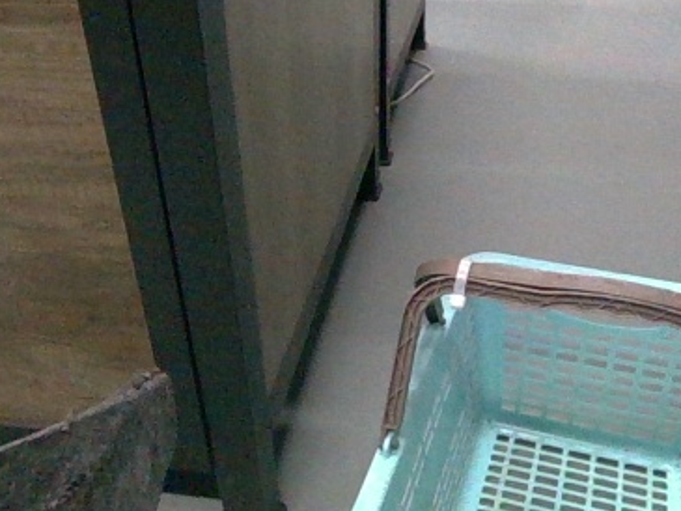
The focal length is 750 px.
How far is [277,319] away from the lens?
2.147ft

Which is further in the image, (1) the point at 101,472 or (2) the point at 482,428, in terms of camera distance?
(2) the point at 482,428

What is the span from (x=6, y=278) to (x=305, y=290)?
278 millimetres

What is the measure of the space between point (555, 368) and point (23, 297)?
1.580 feet

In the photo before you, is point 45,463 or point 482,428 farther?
point 482,428

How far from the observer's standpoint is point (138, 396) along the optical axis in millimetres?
94

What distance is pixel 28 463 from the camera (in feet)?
0.25

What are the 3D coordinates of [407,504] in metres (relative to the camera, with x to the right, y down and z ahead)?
(0.050, 0.184, 0.555)

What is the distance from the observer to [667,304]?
46.2 centimetres

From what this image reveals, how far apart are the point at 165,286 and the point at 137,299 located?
0.03 meters

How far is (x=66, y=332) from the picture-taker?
588 millimetres

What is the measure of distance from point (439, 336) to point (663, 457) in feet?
1.02

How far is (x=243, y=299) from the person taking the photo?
0.55 metres

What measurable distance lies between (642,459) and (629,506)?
0.203ft

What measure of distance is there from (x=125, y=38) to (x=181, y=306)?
0.646 ft

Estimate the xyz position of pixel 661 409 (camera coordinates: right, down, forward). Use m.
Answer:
(0.316, 0.152, 0.715)

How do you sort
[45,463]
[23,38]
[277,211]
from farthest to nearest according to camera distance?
1. [277,211]
2. [23,38]
3. [45,463]

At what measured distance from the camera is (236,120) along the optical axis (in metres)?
0.49

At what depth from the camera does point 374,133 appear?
3.788ft

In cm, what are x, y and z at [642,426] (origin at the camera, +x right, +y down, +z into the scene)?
(30.4, 17.2, 73.3)

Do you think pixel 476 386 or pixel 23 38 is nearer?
pixel 23 38

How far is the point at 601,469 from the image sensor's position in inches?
28.81

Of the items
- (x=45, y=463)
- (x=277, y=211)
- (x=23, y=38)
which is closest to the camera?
(x=45, y=463)
